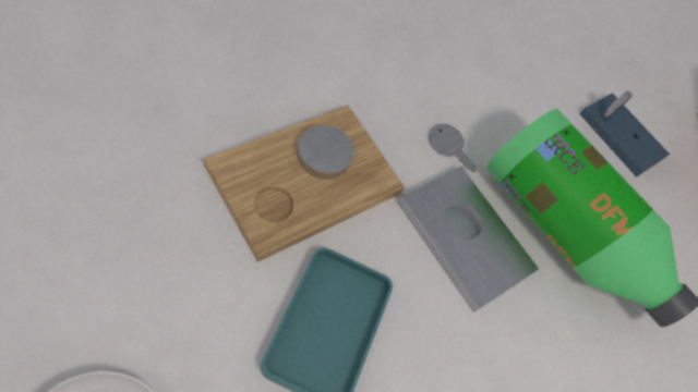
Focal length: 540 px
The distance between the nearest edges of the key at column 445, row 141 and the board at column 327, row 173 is 2 inches.
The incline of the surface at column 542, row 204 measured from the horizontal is 79 degrees.
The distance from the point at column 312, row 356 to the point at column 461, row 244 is 5 inches.
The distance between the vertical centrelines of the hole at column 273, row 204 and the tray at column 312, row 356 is 3 inches.
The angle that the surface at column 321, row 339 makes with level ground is 0 degrees.
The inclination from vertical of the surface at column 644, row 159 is 90 degrees.
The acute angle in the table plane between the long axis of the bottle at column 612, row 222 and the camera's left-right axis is 53 degrees.
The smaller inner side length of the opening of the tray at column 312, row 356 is 2 inches.
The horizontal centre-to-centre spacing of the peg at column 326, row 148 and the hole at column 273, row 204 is 2 inches.
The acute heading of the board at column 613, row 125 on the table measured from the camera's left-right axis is 56 degrees.
